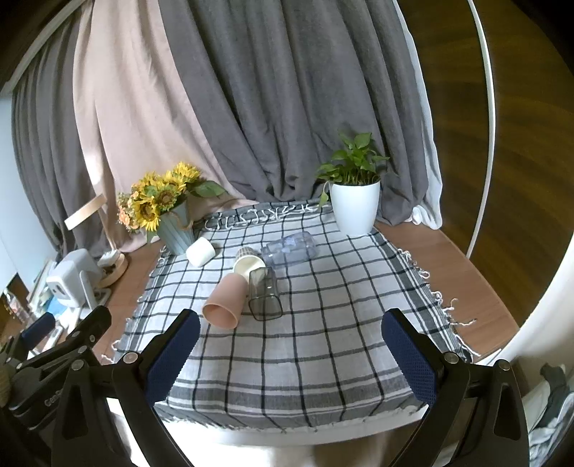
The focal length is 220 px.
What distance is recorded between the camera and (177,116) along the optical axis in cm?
54.9

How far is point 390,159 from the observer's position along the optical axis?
0.550 metres

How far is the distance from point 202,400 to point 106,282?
22.94 inches

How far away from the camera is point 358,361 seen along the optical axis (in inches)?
12.18

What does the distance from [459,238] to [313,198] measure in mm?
484

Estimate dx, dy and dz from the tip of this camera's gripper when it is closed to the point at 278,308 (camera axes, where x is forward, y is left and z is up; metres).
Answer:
(0.305, 0.025, -0.087)

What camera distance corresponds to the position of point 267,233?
26.68 inches

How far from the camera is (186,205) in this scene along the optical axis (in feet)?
2.014

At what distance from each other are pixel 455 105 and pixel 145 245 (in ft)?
3.769

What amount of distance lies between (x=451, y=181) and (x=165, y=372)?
67.0 centimetres

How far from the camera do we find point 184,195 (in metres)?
0.614

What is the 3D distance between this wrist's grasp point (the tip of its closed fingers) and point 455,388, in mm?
99

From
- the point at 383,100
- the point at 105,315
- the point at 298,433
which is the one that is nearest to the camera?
the point at 105,315

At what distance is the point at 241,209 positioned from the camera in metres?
0.749

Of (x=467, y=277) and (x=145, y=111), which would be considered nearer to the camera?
(x=467, y=277)

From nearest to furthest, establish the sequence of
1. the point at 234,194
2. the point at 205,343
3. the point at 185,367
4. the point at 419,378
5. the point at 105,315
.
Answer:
the point at 419,378, the point at 105,315, the point at 185,367, the point at 205,343, the point at 234,194

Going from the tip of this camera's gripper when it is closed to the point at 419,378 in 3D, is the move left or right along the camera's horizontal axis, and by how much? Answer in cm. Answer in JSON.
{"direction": "right", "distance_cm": 4.9}

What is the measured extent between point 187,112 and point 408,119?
0.671m

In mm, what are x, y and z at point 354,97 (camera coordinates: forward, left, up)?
(478, -172, 399)

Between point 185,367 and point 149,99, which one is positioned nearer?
point 185,367

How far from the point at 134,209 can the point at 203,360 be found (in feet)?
1.362

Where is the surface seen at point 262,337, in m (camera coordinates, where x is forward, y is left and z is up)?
(0.380, 0.051, -0.166)

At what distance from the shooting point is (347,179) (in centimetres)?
53.9

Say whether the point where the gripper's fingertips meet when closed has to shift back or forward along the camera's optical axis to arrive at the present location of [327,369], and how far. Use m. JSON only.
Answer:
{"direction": "forward", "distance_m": 0.181}

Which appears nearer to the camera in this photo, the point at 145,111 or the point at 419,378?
the point at 419,378

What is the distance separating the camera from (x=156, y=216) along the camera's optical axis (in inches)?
19.10

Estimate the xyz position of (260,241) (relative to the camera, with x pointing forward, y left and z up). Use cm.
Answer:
(64.6, 8.6, 1.5)
